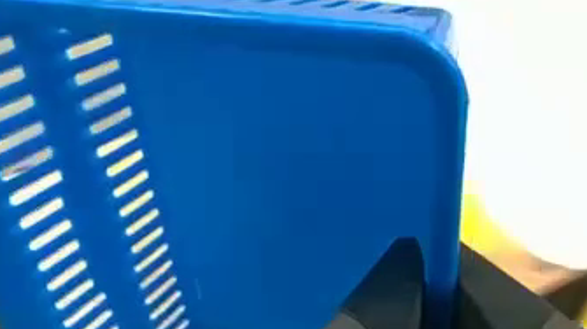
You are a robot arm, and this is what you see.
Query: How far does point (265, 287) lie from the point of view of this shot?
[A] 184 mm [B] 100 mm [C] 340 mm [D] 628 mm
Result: [A] 184 mm
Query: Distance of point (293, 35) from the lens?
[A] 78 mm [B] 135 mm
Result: [A] 78 mm
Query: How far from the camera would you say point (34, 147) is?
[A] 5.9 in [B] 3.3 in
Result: [A] 5.9 in
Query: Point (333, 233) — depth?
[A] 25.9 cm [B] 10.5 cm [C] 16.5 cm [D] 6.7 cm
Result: [C] 16.5 cm
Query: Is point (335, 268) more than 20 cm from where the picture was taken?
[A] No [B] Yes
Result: [A] No
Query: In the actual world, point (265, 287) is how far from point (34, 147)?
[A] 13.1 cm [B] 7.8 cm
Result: [B] 7.8 cm
